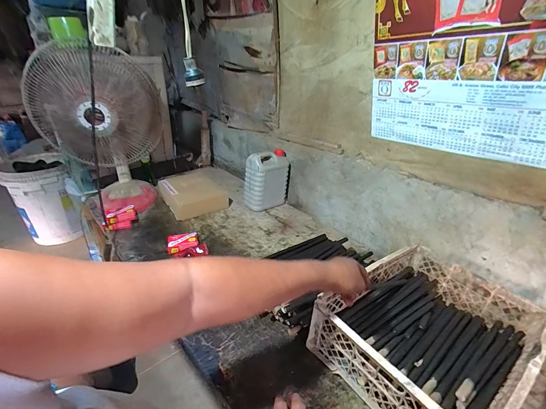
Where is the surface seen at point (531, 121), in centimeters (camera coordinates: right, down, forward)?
(55.1, -17.8, 58.8)

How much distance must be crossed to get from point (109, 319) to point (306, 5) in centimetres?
107.7

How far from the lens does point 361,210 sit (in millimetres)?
995

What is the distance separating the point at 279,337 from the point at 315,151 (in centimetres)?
71.9

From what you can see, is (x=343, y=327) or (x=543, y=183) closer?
(x=343, y=327)

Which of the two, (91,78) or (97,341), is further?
(91,78)

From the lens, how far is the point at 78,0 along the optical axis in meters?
0.904

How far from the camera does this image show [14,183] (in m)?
1.561

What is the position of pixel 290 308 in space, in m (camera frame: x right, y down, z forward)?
(0.039, 0.234, 0.619)

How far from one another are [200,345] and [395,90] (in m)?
0.843

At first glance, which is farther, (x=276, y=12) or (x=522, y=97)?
(x=276, y=12)

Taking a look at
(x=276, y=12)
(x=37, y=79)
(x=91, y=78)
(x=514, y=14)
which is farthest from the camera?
(x=276, y=12)

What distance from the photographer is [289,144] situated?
4.092 feet

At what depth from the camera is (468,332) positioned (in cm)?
62.1

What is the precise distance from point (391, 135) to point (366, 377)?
2.247ft

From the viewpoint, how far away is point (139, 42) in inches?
44.43

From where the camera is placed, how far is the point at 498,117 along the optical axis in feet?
2.069

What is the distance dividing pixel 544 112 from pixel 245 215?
905mm

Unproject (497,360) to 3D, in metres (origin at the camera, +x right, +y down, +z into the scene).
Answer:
(0.457, 0.317, 0.561)

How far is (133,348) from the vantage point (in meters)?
0.297

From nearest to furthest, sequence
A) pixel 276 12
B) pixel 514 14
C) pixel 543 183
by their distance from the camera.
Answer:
pixel 514 14 → pixel 543 183 → pixel 276 12

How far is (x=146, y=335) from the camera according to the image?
29.9 centimetres

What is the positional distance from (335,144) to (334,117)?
0.332 feet
